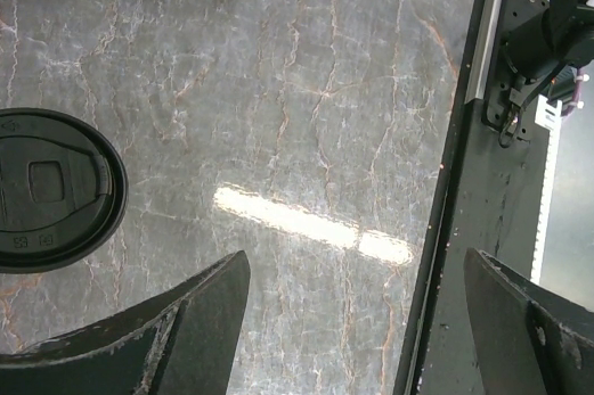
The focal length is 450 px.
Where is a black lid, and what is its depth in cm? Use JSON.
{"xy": [40, 189], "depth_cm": 22.3}
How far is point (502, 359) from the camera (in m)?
0.11
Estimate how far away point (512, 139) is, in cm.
50.1
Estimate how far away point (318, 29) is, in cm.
42.5
